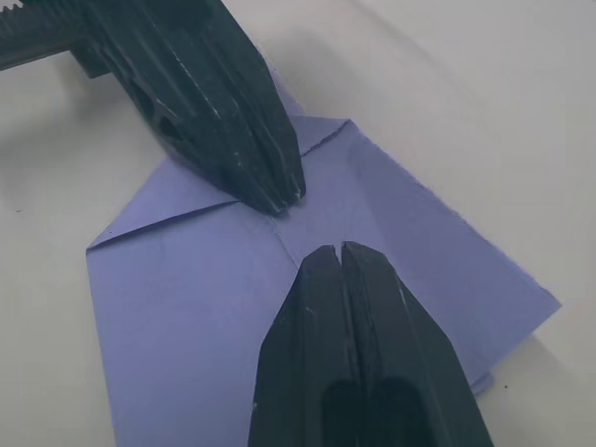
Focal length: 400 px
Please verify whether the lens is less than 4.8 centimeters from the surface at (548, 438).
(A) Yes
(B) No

(B)

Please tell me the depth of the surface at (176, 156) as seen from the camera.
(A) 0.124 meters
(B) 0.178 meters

(A)

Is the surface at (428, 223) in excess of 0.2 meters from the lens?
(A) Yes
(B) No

(B)

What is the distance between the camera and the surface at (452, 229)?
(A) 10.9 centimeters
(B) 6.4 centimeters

(A)

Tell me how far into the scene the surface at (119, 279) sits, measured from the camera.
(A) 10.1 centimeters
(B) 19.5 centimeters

(A)

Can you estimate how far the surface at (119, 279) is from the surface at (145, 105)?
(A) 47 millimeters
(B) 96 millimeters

(A)

